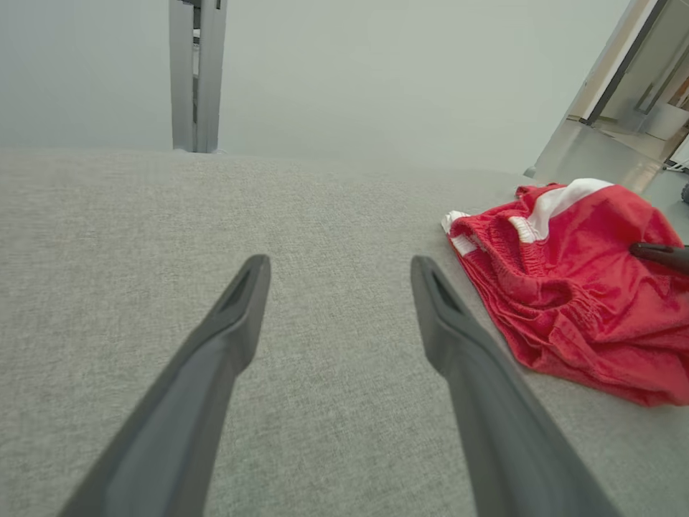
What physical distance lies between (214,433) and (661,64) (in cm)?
494.8

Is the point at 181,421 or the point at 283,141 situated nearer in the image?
the point at 181,421

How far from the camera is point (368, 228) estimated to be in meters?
0.291

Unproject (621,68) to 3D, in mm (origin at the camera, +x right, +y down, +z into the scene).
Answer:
(2692, -1846, 3321)

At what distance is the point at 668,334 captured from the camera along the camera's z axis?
0.230 m

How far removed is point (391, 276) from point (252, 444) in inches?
5.60

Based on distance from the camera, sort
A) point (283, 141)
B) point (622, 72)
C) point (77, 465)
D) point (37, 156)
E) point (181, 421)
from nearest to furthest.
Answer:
point (181, 421) → point (77, 465) → point (37, 156) → point (283, 141) → point (622, 72)

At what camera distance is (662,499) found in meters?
0.187

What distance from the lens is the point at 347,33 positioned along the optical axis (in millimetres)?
594

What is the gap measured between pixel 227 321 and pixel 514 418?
60 millimetres

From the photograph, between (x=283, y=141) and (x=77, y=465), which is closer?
(x=77, y=465)

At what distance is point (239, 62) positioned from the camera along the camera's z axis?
55.2 cm

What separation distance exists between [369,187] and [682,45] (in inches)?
187.39

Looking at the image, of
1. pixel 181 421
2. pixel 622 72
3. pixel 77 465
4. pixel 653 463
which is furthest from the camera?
pixel 622 72

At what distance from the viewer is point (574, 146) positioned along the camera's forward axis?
2637 millimetres

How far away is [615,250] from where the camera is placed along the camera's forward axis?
0.266 m

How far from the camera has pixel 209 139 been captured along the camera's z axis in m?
0.613

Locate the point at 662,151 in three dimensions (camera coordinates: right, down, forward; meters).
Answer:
(3.019, -1.013, 3.283)

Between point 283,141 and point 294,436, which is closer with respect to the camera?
point 294,436

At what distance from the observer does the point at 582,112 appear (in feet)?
11.707

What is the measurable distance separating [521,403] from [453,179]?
42.7 centimetres

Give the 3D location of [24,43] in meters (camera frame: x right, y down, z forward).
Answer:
(-0.422, -0.284, 0.414)

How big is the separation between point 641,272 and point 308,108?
570 mm
